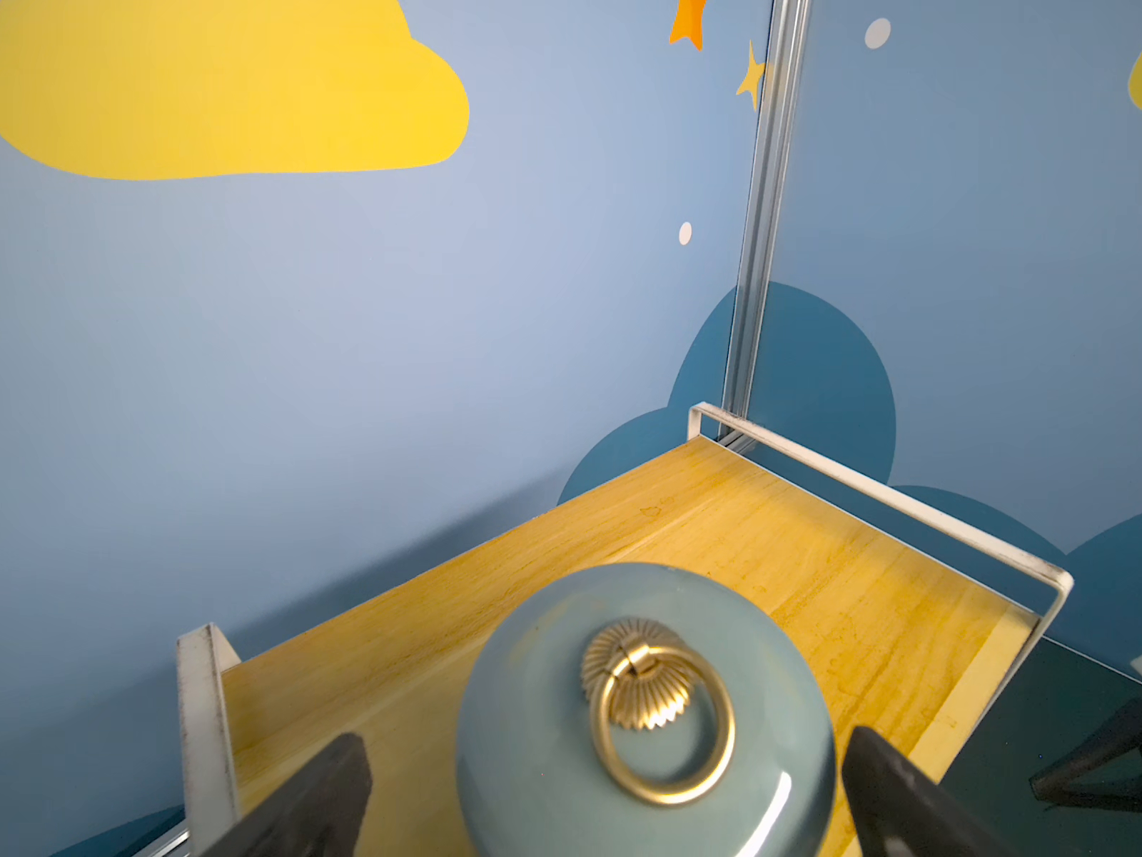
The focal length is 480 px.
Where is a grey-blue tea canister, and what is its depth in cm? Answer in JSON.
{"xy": [644, 733], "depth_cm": 8.8}
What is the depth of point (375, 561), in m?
0.440
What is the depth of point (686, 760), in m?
0.086
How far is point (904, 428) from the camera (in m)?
0.674
